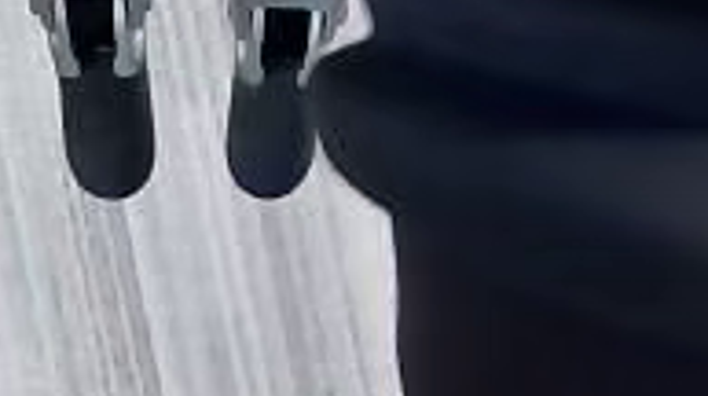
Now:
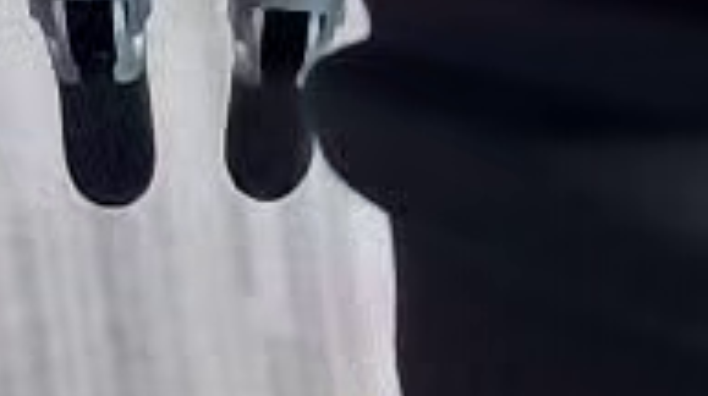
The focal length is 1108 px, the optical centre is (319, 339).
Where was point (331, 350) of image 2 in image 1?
out of view
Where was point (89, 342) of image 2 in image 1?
out of view
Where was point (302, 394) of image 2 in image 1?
out of view
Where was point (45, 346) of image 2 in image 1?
out of view
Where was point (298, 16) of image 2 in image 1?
on the gripper
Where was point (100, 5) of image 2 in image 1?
on the gripper
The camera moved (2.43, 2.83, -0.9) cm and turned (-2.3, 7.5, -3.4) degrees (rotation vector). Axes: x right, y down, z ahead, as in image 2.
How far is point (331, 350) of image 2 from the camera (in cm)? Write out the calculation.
Match in image 1: out of view, so can't triangulate
Depth ≈ 77.6 cm
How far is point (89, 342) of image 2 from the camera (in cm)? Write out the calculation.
Match in image 1: out of view, so can't triangulate
Depth ≈ 66.3 cm
